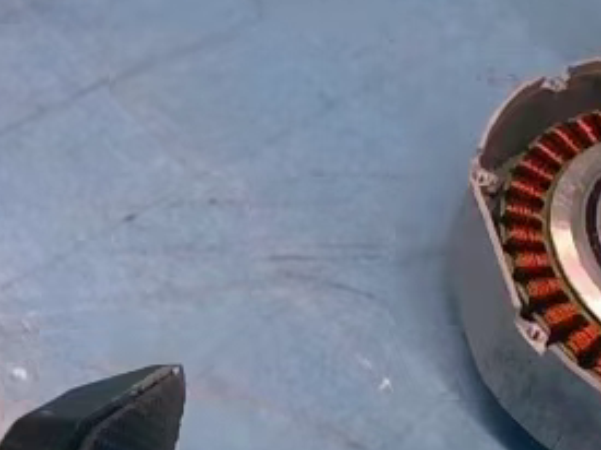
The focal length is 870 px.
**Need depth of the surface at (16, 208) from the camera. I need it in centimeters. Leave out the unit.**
20.5

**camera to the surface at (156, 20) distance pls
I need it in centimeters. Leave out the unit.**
25.0

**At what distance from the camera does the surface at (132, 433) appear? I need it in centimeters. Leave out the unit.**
8.7

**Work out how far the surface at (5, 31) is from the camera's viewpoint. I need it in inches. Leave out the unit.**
9.4

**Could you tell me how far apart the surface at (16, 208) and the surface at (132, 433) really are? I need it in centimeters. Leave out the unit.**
12.9

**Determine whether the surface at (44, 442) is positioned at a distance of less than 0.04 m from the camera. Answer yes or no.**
No.

